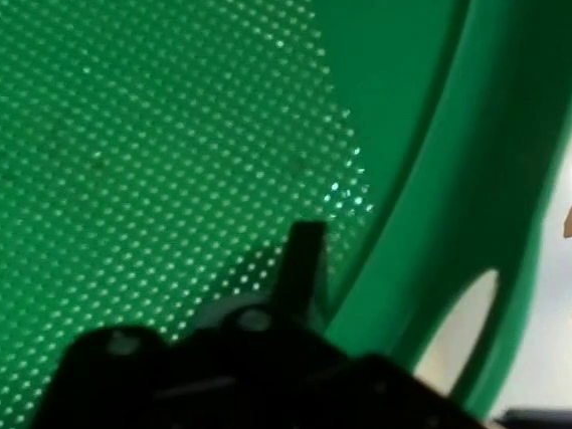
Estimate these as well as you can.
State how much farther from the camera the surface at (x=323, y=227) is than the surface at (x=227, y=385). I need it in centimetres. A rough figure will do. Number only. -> 3
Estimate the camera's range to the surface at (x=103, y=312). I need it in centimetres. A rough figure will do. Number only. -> 19
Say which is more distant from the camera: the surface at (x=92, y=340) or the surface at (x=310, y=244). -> surface at (x=310, y=244)
